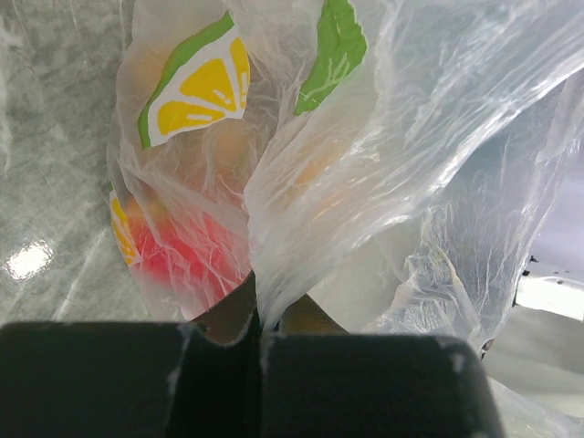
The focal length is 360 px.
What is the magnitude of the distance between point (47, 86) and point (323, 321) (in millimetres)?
231

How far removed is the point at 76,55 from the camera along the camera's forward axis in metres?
0.222

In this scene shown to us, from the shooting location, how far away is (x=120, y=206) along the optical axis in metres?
0.244

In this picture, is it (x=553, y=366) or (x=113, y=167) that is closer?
(x=113, y=167)

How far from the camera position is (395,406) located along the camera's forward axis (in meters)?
0.029

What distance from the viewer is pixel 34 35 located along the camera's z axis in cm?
20.7

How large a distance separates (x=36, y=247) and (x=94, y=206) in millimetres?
44

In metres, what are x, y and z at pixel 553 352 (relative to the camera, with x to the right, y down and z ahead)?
(0.728, 0.364, 0.978)

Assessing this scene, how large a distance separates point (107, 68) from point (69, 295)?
160 mm

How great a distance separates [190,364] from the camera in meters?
0.039

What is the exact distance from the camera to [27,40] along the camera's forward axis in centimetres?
20.6

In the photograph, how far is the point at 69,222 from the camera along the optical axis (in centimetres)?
24.3

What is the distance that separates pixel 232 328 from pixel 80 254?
22.3 cm

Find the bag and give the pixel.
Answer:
[384,154]

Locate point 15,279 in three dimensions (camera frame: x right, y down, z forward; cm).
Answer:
(-17.9, 3.8, 23.0)

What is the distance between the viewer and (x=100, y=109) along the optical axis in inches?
9.41

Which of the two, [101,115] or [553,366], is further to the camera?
[553,366]

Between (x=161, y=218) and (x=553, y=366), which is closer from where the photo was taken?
(x=161, y=218)
